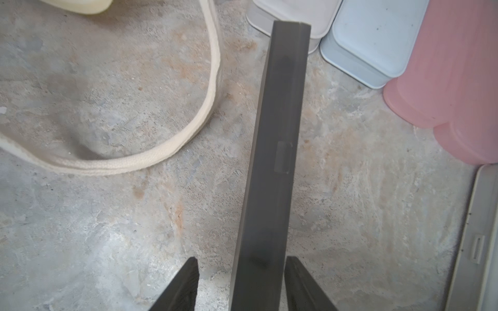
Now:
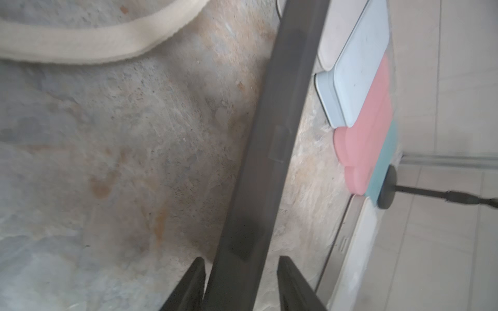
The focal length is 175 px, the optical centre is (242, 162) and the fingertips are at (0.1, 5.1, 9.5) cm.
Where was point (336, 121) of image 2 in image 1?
[375, 81]
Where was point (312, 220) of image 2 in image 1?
[382, 211]
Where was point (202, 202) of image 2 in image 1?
[212, 196]
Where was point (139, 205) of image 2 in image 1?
[162, 202]
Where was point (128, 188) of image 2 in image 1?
[154, 191]
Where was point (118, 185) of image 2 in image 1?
[148, 190]
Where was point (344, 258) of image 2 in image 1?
[484, 269]
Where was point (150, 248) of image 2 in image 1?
[175, 235]
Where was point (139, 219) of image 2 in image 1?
[164, 212]
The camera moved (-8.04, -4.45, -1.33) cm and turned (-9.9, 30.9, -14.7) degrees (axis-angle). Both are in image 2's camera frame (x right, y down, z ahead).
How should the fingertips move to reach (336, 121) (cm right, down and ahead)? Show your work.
Match in image 1: (375, 81)
Lens distortion: small
With the camera's turn undone = (375, 81) rotated by (9.9, -30.9, 14.7) degrees = (282, 86)
Parallax in x = 282 - 336 = -54 px
Pixels from centre = 282 - 242 = 40 px
Depth = (focal length · move right - pixels from centre · move ahead) / parallax = (175 · (-8.04) - 40 · (-1.33)) / (-54) = (-1407 - (-53.2)) / (-54) = -1353.8 / (-54) = 25.1 cm
Right of the camera ≈ 13.5 cm
Down from the camera ≈ -5.5 cm
Offset = (right, down, depth) - fingertips = (13.5, -5.5, 25.1) - (0.1, 5.1, 9.5) = (13.4, -10.6, 15.6) cm
Between the fingers? no
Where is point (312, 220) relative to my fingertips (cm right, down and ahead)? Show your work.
Match in image 1: (382, 211)
Lens distortion: small
With the camera's turn undone = (382, 211) rotated by (9.9, -30.9, 14.7) degrees = (255, 188)
Parallax in x = 255 - 312 = -57 px
Pixels from centre = 255 - 242 = 13 px
Depth = (focal length · move right - pixels from centre · move ahead) / parallax = (175 · (-8.04) - 13 · (-1.33)) / (-57) = (-1407 - (-17.29)) / (-57) = -1389.71 / (-57) = 24.4 cm
Right of the camera ≈ 9.8 cm
Down from the camera ≈ 7.5 cm
Offset = (right, down, depth) - fingertips = (9.8, 7.5, 24.4) - (0.1, 5.1, 9.5) = (9.7, 2.4, 14.9) cm
Between the fingers? no
